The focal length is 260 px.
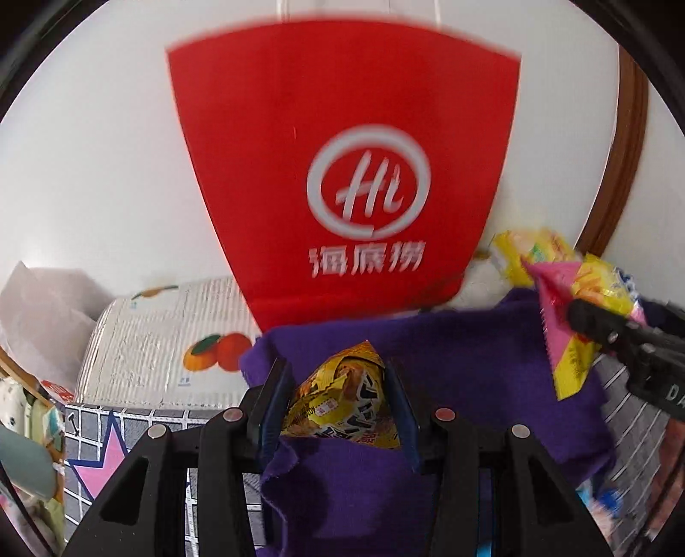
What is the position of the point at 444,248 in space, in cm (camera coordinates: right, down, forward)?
(9.2, -4.2, 21.2)

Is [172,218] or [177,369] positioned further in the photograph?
[172,218]

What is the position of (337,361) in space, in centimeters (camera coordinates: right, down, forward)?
(0.0, 2.3, 9.4)

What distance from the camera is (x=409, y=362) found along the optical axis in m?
0.235

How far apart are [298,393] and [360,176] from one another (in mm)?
131

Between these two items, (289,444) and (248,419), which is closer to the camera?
(248,419)

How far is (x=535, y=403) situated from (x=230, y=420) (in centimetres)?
27.4

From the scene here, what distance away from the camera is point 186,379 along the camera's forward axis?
0.233m

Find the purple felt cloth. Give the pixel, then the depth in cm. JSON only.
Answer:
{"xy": [471, 364], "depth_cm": 22.9}

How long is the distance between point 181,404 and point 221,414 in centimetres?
19.6

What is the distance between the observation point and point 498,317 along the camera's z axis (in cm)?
24.1

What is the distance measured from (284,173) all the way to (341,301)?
0.133 m

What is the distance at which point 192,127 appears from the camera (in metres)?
0.111

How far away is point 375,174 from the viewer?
0.154 metres

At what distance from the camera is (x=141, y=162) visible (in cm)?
20.1

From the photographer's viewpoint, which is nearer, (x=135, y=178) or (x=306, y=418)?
(x=306, y=418)

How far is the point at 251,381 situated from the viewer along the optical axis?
0.200 metres

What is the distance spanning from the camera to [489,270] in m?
0.331
